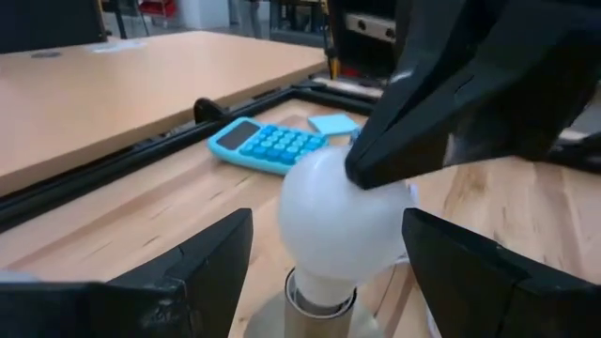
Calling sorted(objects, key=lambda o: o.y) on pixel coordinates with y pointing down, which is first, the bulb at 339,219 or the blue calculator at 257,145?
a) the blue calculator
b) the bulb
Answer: a)
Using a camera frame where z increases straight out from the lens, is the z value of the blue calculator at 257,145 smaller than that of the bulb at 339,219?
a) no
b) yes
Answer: a)
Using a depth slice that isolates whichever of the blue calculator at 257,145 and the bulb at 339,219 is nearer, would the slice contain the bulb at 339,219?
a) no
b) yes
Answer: b)
